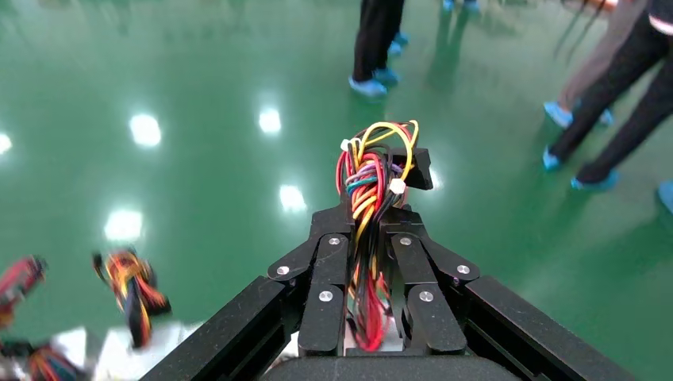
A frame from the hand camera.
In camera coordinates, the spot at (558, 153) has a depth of 1.497 m.
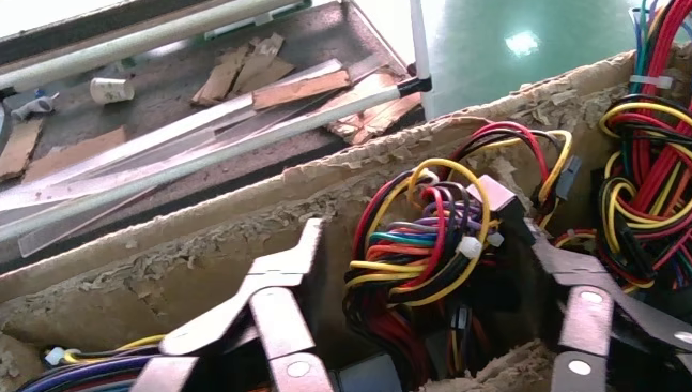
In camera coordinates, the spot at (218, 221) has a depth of 0.184 m.
